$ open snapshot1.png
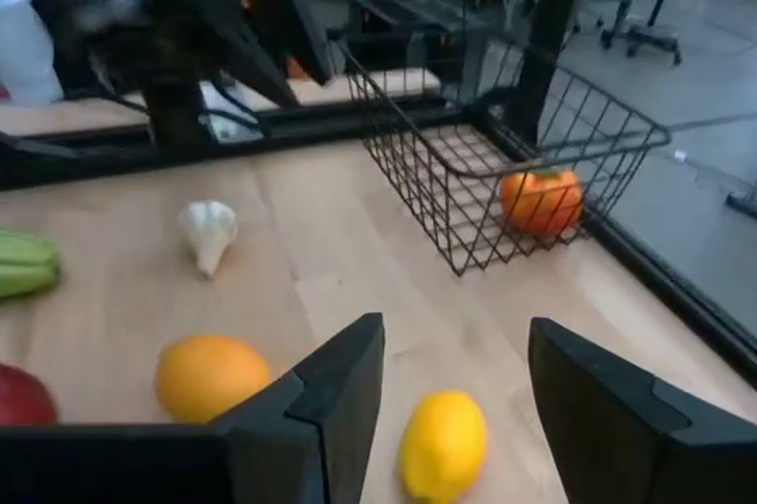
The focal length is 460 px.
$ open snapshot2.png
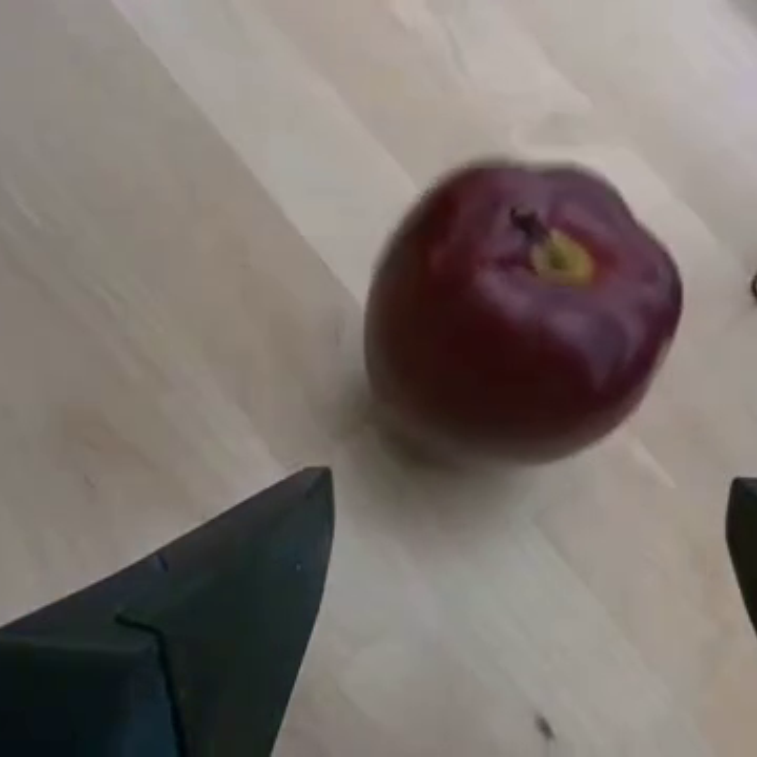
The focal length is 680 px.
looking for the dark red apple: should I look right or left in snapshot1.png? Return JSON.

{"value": "left"}

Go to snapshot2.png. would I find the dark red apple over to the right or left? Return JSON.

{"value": "right"}

